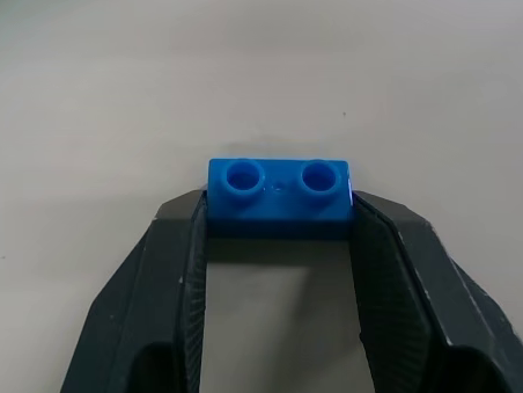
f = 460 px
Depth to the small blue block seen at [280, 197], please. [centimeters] 9.8 cm
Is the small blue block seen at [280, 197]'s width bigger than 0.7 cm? yes
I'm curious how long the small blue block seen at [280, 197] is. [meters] 0.032 m
